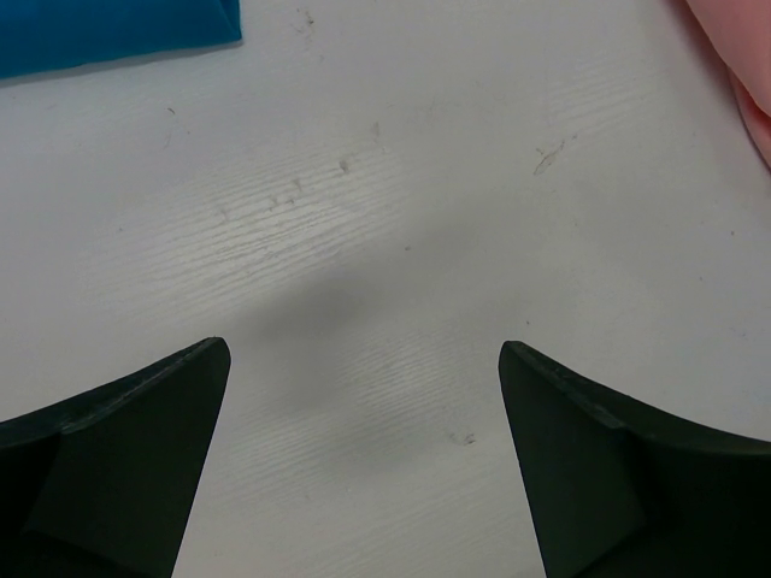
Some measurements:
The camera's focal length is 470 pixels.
Right now, the pink cloth at pixel (737, 24) is 32.6 cm from the gripper tips.
